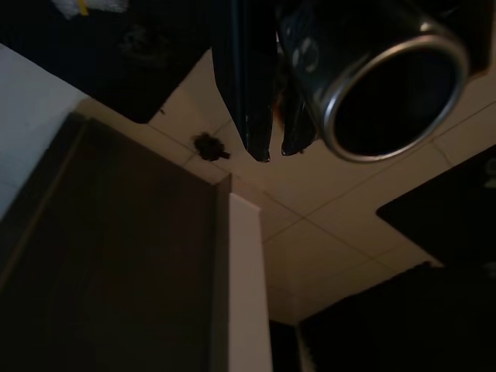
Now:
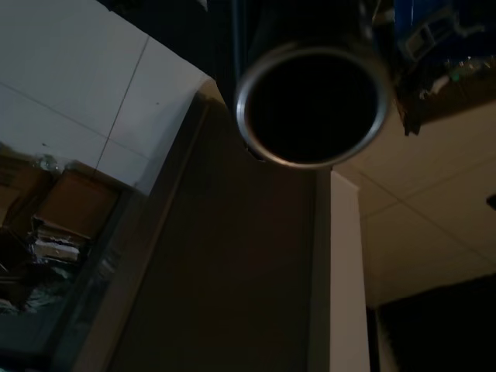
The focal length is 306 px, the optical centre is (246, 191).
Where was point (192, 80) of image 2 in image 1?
[66, 99]
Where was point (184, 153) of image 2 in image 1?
[49, 181]
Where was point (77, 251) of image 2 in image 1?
out of view
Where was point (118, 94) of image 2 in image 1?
out of view
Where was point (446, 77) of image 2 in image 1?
hidden
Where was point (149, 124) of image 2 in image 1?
[18, 148]
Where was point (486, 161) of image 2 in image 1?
[370, 177]
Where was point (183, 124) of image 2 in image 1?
[50, 147]
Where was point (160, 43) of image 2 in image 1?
[17, 53]
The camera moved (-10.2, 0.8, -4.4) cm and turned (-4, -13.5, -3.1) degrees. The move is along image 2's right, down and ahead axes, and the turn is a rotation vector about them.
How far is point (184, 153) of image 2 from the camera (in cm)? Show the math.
In image 1: (49, 181)
Lens distortion: small
Corrected for the turn = (49, 181) rotated by (4, 13.5, 3.1) degrees = (139, 154)
Shift in x = 139 - 184 = -45 px
Pixels from centre = 139 - 246 = -107 px
Depth = (focal length * move right - pixels from centre * move ahead) / shift = (306 * (-10.2) - (-107) * (-4.4)) / (-45) = (-3121.2 - 470.8) / (-45) = -3592 / (-45) = 79.8 cm
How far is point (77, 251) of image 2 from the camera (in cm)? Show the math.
In image 1: out of view, so can't triangulate
Estimated depth ~ 119.6 cm
